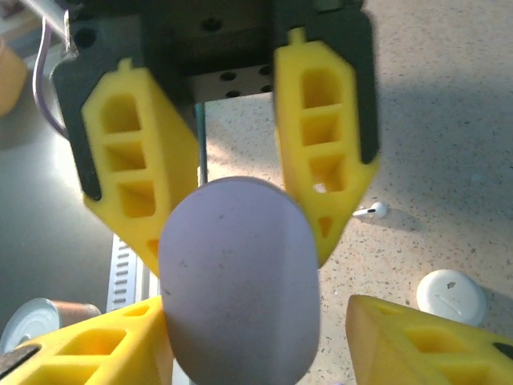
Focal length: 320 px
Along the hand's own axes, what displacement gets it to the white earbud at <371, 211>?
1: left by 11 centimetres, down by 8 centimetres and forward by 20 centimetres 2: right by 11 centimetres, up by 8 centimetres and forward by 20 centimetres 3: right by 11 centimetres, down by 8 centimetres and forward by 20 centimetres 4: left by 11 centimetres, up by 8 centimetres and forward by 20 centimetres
3
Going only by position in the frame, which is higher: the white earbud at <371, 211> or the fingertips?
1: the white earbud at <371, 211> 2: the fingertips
1
